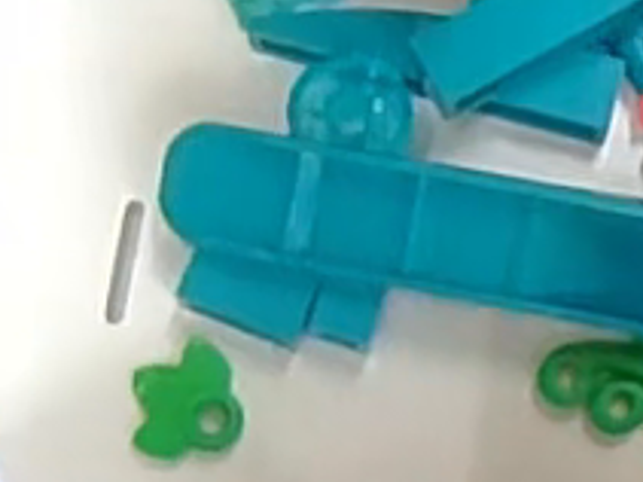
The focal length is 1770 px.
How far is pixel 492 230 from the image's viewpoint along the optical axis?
21.2 cm

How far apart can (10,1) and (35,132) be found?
0.75 inches

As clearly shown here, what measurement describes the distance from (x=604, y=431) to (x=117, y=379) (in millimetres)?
61

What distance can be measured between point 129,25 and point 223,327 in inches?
1.71

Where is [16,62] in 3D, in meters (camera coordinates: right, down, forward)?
(-0.041, -0.024, 0.239)

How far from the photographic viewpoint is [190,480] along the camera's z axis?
0.723 feet

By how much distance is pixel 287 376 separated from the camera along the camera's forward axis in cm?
22.3

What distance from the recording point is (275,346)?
22.3 cm

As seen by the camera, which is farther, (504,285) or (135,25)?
(135,25)

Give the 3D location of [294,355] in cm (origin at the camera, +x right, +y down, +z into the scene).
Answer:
(-0.3, 1.4, 22.3)

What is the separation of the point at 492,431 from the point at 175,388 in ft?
0.130

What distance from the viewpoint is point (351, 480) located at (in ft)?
0.723

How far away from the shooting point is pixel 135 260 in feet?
0.750

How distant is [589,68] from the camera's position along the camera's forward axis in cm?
22.4

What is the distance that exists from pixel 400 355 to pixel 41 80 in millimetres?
61

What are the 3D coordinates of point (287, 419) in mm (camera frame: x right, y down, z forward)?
(-4, 22, 222)

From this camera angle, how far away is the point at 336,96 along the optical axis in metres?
0.225

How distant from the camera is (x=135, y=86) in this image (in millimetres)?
234

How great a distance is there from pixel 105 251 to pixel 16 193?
0.049 ft
